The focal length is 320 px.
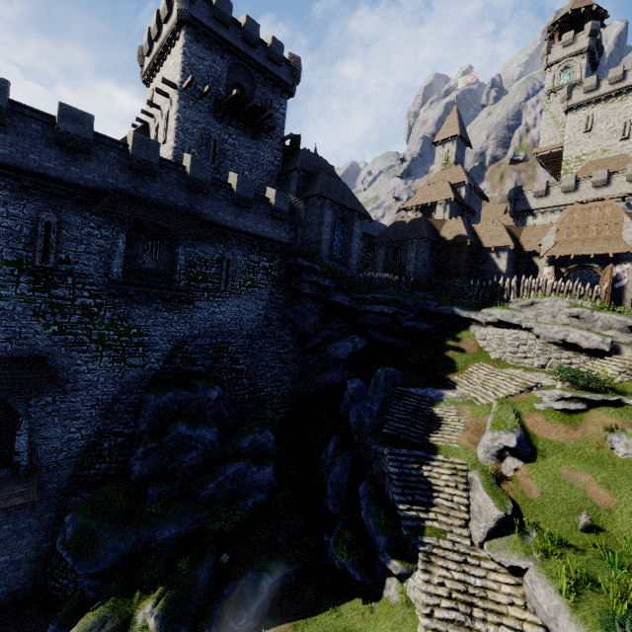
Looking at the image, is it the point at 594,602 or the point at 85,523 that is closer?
the point at 594,602

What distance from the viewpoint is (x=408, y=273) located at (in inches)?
1299

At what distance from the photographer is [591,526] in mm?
12250

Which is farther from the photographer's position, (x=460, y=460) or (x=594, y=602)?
(x=460, y=460)

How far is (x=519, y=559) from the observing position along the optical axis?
11406 millimetres

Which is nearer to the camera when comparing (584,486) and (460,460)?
(584,486)

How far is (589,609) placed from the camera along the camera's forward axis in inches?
360

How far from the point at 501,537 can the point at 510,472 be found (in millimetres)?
3213

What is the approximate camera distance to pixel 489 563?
12.1m

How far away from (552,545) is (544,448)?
4.61 metres

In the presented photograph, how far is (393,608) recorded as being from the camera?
12.2m

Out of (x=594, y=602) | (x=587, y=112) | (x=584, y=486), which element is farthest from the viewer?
(x=587, y=112)

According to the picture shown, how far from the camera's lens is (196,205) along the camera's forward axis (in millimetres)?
19328

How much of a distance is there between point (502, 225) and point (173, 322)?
109ft

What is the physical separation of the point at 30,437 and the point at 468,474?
2131 cm

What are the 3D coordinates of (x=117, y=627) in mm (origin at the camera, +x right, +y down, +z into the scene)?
(-7443, 11654, 11820)

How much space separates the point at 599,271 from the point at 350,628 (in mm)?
31365

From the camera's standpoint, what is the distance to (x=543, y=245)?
29.6m

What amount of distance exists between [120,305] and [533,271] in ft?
121

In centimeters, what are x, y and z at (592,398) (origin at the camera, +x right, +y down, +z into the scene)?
(1343, 401, 1538)

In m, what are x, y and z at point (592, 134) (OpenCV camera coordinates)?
(37.86, -24.77, 43.19)

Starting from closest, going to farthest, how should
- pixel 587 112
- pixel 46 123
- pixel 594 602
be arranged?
pixel 594 602 < pixel 46 123 < pixel 587 112

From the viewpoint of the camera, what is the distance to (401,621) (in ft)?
37.8
